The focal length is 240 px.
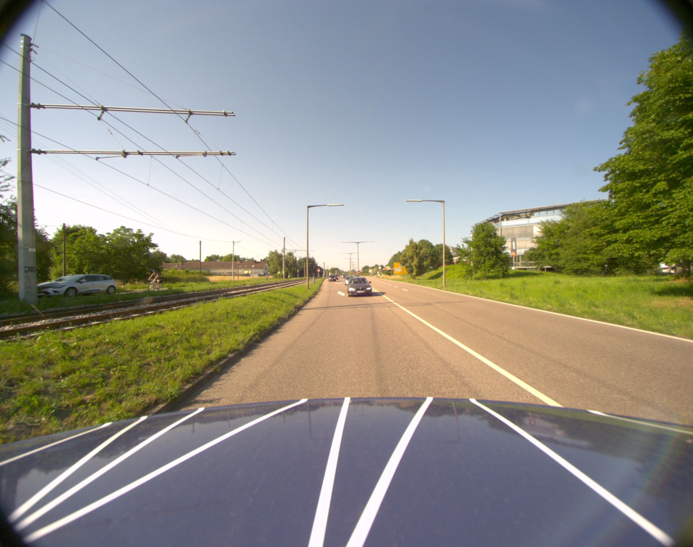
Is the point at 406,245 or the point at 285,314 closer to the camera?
the point at 285,314

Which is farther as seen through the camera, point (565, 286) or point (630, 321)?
point (565, 286)

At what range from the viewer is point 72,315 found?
908 cm

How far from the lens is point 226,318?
7.17 metres

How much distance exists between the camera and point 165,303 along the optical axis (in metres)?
11.9

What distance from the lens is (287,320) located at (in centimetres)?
918

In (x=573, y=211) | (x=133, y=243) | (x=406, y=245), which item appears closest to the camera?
(x=133, y=243)

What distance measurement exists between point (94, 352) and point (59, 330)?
4129 millimetres

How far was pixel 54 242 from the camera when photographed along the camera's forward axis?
16.1 metres

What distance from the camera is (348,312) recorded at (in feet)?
37.0

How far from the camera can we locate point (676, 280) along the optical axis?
12493mm

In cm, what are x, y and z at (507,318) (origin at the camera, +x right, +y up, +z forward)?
(557, -148, 846)

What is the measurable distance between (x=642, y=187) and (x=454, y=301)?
8.20 metres

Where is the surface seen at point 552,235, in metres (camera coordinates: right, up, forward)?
(36.86, 7.34, 43.87)

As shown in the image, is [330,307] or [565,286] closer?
[330,307]

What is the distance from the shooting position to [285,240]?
5945cm

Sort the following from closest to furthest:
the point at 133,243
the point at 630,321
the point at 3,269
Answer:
the point at 630,321, the point at 3,269, the point at 133,243

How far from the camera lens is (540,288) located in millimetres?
16919

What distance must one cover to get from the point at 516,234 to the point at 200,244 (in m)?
73.6

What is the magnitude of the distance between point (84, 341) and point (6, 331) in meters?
5.08

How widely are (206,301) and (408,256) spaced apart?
48.8 metres

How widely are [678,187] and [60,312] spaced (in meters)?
22.6

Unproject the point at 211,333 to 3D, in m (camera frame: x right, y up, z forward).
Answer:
(-3.26, -1.36, 5.81)
